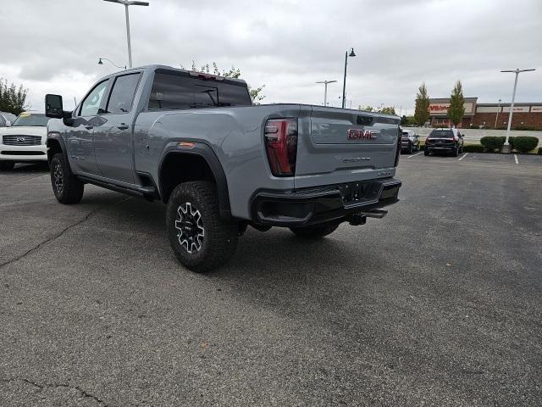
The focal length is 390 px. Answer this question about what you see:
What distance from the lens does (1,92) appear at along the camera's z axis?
3803cm

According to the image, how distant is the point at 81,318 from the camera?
9.27 feet

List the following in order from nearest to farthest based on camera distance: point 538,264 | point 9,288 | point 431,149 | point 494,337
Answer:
point 494,337 < point 9,288 < point 538,264 < point 431,149

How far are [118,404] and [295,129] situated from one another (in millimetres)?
2028

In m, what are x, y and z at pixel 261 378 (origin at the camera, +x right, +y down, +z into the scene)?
(-0.06, 1.00, 2.23)

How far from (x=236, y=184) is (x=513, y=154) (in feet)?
93.7

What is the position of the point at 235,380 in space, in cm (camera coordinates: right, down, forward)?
(-20, 100, 221)

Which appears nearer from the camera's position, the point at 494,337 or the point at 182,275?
the point at 494,337

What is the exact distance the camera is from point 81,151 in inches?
214

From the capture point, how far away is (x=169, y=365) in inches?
91.5

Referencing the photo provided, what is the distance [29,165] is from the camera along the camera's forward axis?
41.9 ft

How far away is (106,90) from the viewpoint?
5090mm

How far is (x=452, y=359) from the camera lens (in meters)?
2.48

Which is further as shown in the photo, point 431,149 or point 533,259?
point 431,149

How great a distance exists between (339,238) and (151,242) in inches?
92.0

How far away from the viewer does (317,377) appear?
226 cm

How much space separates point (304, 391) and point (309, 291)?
4.30 feet

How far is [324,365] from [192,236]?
1.83 metres

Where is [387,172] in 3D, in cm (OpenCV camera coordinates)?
(119, -32, 400)

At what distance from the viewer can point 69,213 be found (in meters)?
5.99

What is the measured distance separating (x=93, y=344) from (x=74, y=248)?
2.15 meters

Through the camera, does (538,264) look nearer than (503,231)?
Yes

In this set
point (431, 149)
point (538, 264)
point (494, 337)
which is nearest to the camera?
point (494, 337)
